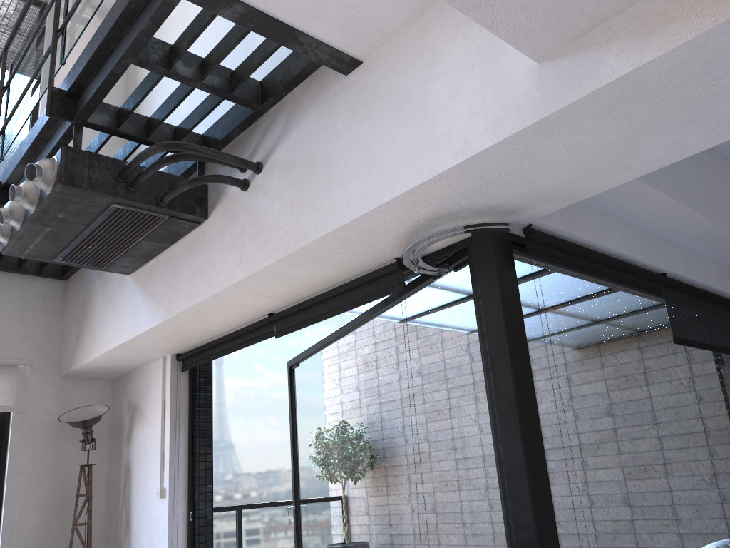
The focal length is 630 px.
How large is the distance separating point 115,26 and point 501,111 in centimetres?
159

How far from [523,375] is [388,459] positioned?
3.62 feet

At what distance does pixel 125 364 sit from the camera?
4414 mm

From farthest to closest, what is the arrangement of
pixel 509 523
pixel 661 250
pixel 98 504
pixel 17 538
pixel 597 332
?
pixel 98 504 > pixel 17 538 > pixel 661 250 > pixel 597 332 > pixel 509 523

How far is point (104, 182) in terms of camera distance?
2.90m

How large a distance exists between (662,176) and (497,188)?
43.8 inches

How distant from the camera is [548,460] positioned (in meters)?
2.38

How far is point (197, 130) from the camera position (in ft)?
10.8

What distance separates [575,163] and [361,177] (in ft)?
2.47

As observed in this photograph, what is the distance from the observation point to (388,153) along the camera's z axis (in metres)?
2.25

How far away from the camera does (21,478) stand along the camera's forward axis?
431 cm

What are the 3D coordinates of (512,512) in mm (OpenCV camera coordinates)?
(522, 807, 2230)

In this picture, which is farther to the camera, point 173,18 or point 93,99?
point 93,99

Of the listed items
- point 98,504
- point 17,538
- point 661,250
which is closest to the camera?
point 661,250

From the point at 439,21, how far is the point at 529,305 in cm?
116

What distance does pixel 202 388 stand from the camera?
4310 millimetres

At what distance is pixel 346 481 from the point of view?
11.9 feet

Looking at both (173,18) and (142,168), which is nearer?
(173,18)

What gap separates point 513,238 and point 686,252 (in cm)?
151

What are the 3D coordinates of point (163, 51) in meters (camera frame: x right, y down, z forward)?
(-0.83, -0.96, 2.61)

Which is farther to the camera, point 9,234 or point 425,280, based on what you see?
point 9,234

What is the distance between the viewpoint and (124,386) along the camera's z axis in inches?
186

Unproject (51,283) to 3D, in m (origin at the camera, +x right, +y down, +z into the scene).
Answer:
(-2.38, 0.00, 4.81)
